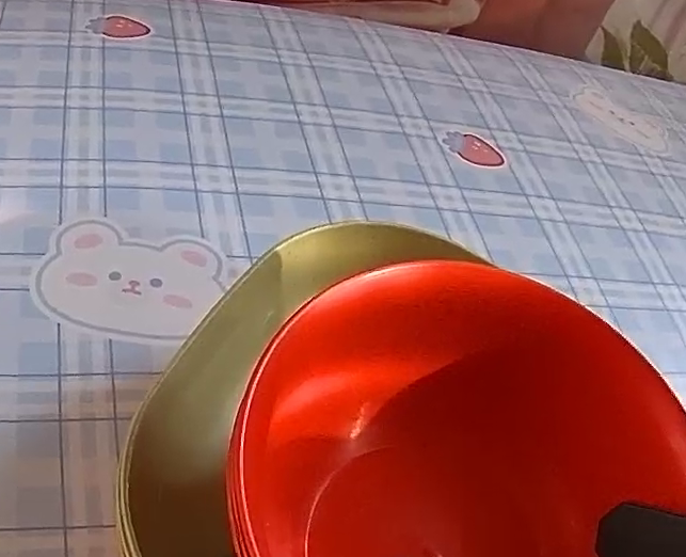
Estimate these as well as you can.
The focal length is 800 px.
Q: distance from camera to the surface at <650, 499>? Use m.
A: 0.179m.
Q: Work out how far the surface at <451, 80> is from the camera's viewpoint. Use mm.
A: The depth is 431mm.
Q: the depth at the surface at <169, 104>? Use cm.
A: 34.1cm or so.
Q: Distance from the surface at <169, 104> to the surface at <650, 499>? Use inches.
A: About 10.1in, straight-line.
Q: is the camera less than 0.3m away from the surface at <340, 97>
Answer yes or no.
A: No.
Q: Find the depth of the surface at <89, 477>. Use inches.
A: About 8.4in from the camera.
